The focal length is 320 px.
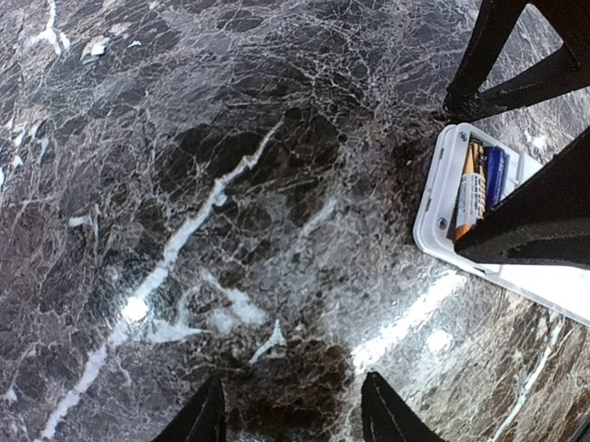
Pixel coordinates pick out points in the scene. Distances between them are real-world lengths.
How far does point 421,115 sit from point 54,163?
156 millimetres

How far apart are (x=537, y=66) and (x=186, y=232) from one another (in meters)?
0.154

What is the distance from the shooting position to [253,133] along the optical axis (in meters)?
0.113

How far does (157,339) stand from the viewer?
0.334 ft

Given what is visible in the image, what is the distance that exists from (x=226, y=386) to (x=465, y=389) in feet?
0.323

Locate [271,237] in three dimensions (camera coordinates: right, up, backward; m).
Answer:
(-0.005, -0.005, -0.109)

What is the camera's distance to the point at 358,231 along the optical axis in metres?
0.112

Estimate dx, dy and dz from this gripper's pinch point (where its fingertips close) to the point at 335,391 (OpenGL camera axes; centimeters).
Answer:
(1.5, -0.8, -1.2)

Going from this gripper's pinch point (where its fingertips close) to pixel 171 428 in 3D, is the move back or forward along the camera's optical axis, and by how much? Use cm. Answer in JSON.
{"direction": "back", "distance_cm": 3.2}

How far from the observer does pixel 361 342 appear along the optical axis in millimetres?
107

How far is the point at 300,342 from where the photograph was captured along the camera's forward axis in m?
0.106

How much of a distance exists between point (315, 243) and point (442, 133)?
0.069 meters

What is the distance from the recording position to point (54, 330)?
0.099 metres

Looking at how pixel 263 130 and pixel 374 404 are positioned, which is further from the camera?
pixel 263 130

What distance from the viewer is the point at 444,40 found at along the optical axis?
0.127m

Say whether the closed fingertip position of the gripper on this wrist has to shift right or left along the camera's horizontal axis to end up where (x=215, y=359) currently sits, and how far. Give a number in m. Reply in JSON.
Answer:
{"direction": "left", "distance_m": 0.028}

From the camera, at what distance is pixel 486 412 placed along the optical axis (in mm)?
106

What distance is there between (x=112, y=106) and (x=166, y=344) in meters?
0.097

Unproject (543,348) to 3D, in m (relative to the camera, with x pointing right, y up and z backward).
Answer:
(0.126, -0.062, -0.112)

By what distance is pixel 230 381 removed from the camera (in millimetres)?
102

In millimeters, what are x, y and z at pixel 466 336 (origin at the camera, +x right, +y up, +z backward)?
(73, -47, -110)

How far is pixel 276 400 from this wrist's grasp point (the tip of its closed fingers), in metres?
0.016

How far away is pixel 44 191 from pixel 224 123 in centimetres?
8.2

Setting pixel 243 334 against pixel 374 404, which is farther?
pixel 243 334

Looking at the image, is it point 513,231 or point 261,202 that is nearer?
point 513,231
